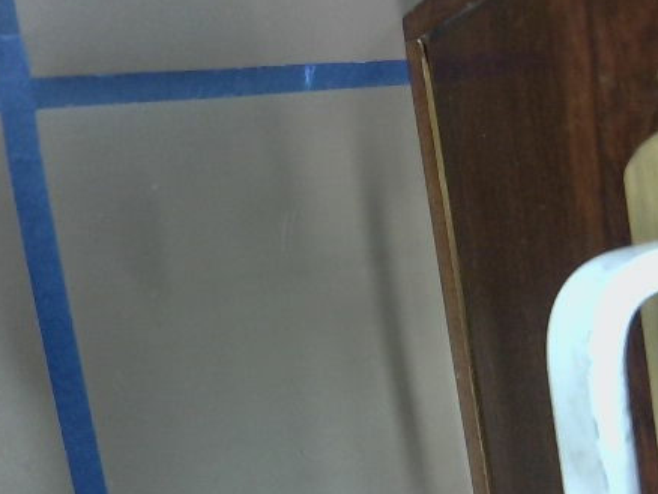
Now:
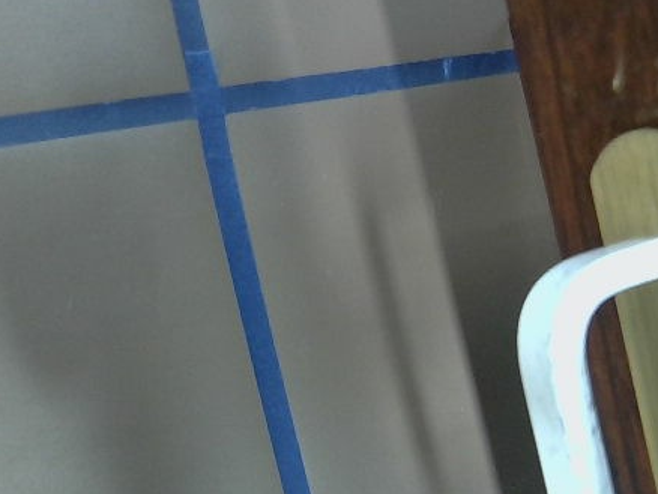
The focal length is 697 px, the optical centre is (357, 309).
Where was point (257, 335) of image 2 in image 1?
[61, 364]
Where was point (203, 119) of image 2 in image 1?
[8, 113]
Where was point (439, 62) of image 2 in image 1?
[300, 68]
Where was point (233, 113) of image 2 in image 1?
[46, 108]
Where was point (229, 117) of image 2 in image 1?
[40, 113]
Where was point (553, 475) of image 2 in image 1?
moved
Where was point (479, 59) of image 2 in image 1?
[347, 68]
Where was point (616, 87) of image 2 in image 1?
moved
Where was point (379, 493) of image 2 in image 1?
out of view
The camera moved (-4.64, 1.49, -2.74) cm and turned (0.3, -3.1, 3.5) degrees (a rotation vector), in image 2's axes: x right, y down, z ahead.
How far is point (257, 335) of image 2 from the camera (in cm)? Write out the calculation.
Same point in image 1: (61, 364)
Lens distortion: small
Corrected for the turn = (61, 364) rotated by (-0.3, 3.1, -3.5) degrees = (108, 383)
Shift in x = 108 − 257 = -149 px
Pixels from centre = 108 − 357 = -249 px
Depth = (focal length × move right − pixels from centre × move ahead) ÷ shift = (697 × (-4.64) − (-249) × (-2.74)) ÷ (-149) = (-3234.08 − 682.26) ÷ (-149) = -3916.34 ÷ (-149) = 26.3 cm
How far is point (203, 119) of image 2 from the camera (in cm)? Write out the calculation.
Same point in image 1: (8, 113)
Lens distortion: small
Corrected for the turn = (8, 113) rotated by (-0.3, 3.1, -3.5) degrees = (44, 142)
Shift in x = 44 − 203 = -159 px
Pixels from centre = 44 − 357 = -313 px
Depth = (focal length × move right − pixels from centre × move ahead) ÷ shift = (697 × (-4.64) − (-313) × (-2.74)) ÷ (-159) = (-3234.08 − 857.62) ÷ (-159) = -4091.7 ÷ (-159) = 25.7 cm
